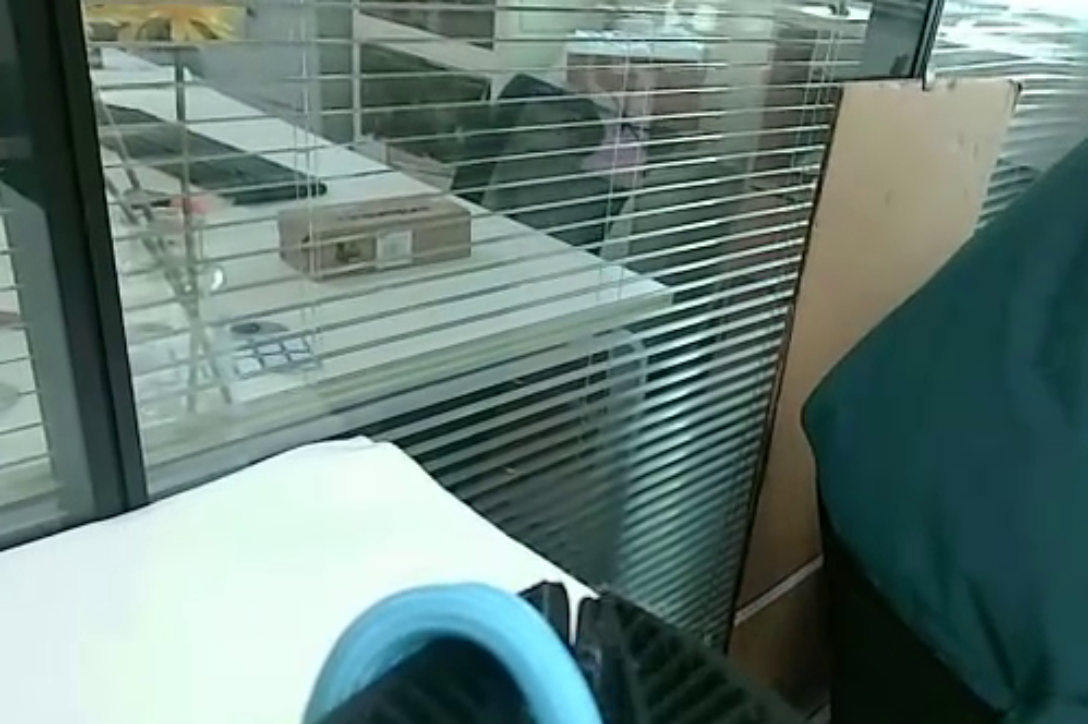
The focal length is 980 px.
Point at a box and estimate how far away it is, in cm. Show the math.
Location: (373, 234)
Opposite edges: (371, 199), (379, 271)
Size in pixels = √((379 − 371)² + (271 − 199)²) = 72 px
Actual size ≈ 5.5 cm
Depth = focal length × actual size ÷ size in pixels = 980 × 5.5 ÷ 72 = 74.9 cm
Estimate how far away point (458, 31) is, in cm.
73.1
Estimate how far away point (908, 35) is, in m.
1.170
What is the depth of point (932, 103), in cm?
122.3
